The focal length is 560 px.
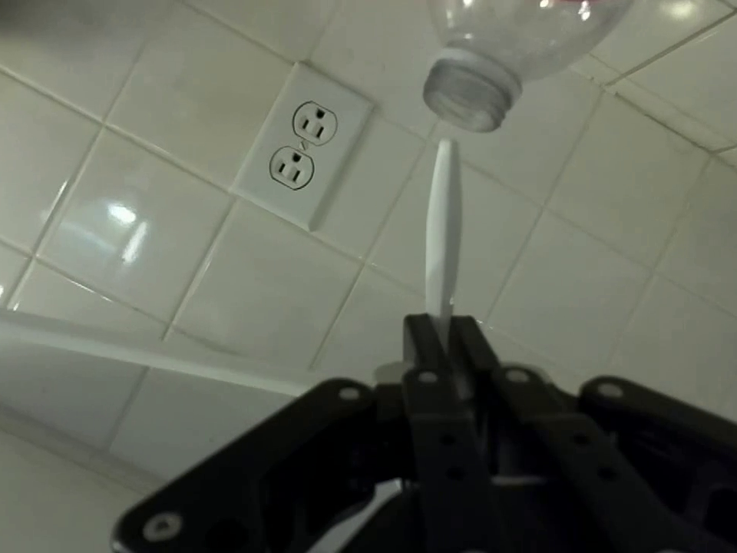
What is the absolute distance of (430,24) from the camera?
44.6 cm

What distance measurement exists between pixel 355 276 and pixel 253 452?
347 mm

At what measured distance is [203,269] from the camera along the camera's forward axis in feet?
1.40

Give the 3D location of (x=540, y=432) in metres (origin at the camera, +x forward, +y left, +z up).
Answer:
(0.101, -0.030, -0.028)

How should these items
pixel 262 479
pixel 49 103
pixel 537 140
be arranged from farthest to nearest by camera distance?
pixel 537 140, pixel 49 103, pixel 262 479

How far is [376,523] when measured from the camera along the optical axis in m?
0.09

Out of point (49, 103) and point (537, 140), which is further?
point (537, 140)

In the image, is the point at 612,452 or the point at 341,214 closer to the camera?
the point at 612,452

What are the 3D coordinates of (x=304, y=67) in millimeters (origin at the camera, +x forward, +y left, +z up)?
(430, 49, 160)

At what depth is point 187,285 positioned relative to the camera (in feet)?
1.39

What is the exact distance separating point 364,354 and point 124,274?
19.3 centimetres

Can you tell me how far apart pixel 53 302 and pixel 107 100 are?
0.510 ft

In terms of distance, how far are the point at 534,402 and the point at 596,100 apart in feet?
1.39

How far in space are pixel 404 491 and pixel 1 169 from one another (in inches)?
16.77

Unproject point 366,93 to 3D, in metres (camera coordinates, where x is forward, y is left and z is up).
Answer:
(0.440, 0.002, 0.143)

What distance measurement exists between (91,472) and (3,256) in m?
0.17

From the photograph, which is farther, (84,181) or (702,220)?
(702,220)

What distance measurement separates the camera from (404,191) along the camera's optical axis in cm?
44.8

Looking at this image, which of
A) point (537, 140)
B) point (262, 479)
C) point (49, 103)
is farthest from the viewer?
point (537, 140)

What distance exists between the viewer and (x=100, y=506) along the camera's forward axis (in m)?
0.38

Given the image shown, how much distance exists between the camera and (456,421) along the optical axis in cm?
10.3

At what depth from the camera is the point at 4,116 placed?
15.74 inches

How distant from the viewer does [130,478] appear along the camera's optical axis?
0.42m
